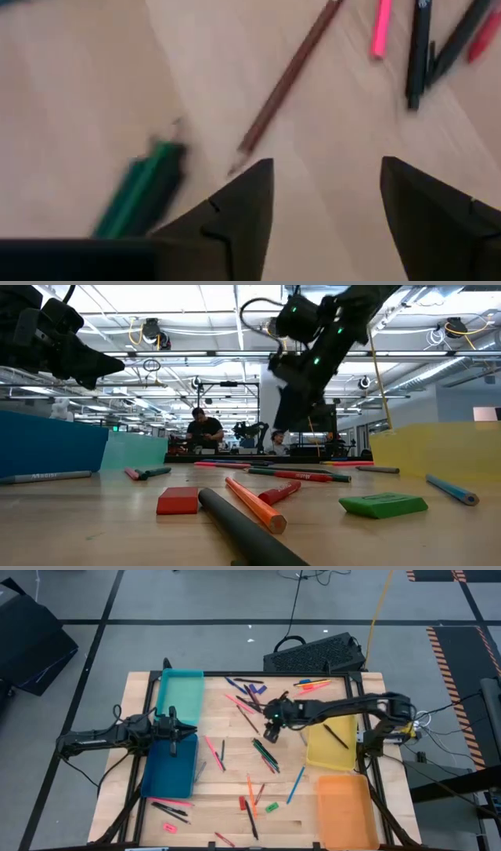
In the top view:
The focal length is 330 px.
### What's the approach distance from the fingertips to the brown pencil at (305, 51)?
about 3.7 in

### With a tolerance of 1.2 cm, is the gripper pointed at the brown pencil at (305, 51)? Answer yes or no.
no

